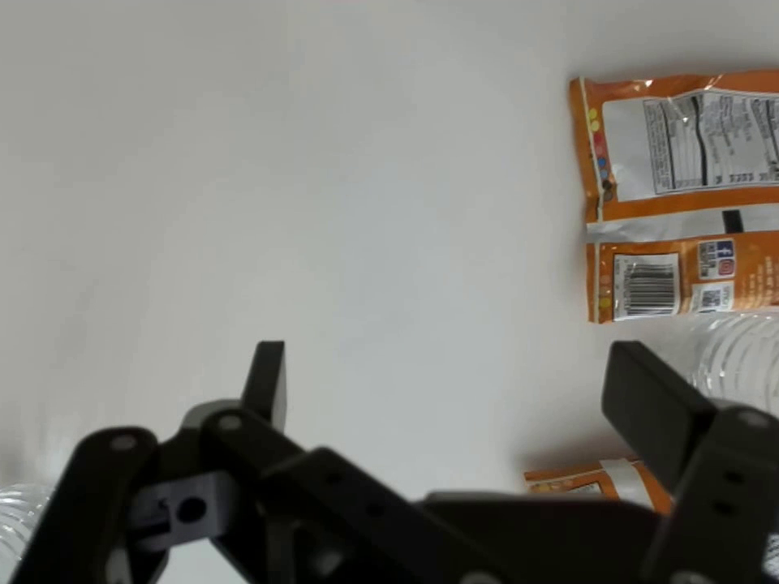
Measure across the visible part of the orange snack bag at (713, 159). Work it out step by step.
True span: about 12.3 cm
Edge pixels: (706, 76), (727, 310)
Apparent span = sqrt((727 - 706)^2 + (310 - 76)^2) = 235 px
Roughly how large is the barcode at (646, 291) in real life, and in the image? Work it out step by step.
True span: about 3.2 cm
Edge pixels: (645, 255), (647, 316)
Apparent span = sqrt((647 - 645)^2 + (316 - 255)^2) = 61 px
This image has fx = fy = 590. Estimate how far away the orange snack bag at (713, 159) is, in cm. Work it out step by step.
Depth = focal length * true span / apparent span = 590 * 12.3 / 235 = 30.9 cm
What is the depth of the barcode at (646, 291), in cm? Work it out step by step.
Depth = focal length * true span / apparent span = 590 * 3.2 / 61 = 31.0 cm
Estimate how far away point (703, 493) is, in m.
0.088
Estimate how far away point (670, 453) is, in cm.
13.0
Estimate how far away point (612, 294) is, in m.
0.319
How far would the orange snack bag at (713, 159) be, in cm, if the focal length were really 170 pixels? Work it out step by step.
Depth = focal length * true span / apparent span = 170 * 12.3 / 235 = 8.9 cm
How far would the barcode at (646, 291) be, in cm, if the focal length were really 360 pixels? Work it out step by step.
Depth = focal length * true span / apparent span = 360 * 3.2 / 61 = 18.9 cm
